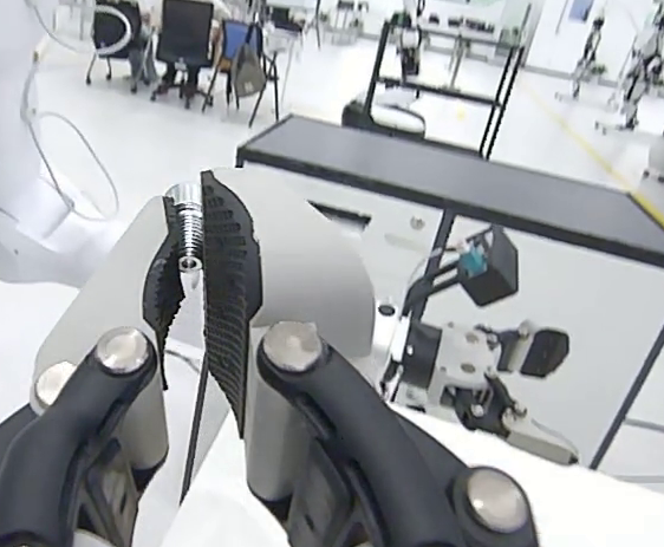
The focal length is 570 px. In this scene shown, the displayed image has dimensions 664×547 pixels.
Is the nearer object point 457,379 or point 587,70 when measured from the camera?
point 457,379

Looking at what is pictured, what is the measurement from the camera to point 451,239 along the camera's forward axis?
996 mm

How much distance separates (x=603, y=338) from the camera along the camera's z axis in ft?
3.296

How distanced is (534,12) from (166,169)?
214.80 inches

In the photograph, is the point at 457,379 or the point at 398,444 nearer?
the point at 398,444

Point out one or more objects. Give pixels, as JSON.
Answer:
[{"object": "small metal screw", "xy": [186, 234]}]

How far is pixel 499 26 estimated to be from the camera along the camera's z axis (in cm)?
654.0

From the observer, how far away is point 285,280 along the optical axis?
3.95 inches

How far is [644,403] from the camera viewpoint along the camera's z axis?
7.472 feet

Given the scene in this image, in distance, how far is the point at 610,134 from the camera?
6.663 metres

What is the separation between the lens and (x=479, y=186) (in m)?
1.067

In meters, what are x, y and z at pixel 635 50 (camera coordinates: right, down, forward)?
(3.308, -2.458, 6.497)

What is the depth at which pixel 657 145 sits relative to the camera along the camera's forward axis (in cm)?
592.0

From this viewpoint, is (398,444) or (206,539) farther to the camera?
(206,539)

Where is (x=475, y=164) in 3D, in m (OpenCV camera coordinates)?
(0.282, -0.224, 1.210)

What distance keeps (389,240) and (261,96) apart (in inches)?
175.39

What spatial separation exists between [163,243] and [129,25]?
4914mm

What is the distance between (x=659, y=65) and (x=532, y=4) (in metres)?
1.526
